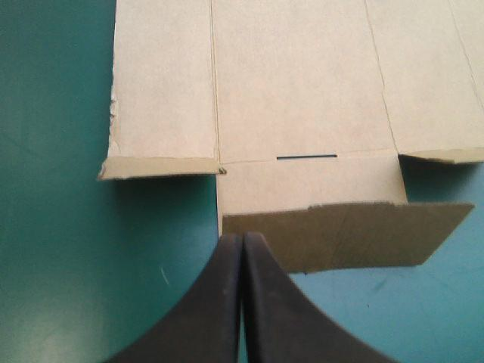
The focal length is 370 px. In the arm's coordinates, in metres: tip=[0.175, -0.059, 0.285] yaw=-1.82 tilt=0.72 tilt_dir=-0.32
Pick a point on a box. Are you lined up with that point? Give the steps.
Box: pixel (295, 76)
Spot straight below the gripper: (227, 286)
Offset right in the image ≈ 0.073 m
Offset up in the image ≈ 0.207 m
Image right, in the arm's axes = (cos(yaw), sin(yaw)) = (cos(-1.82), sin(-1.82)) = (-0.247, -0.969)
Image up, in the arm's axes = (-sin(yaw), cos(yaw)) = (0.969, -0.247)
Move = offset right × image right + offset up × image up = 0.073 × (-0.247, -0.969) + 0.207 × (0.969, -0.247) = (0.183, -0.122) m
Goal = tip + move = (0.175, -0.059) + (0.183, -0.122) = (0.358, -0.181) m
Distance to move = √(0.183² + (-0.122)²) = 0.220 m
Lined up (within 0.02 m)? 0.220 ≥ 0.02, so no
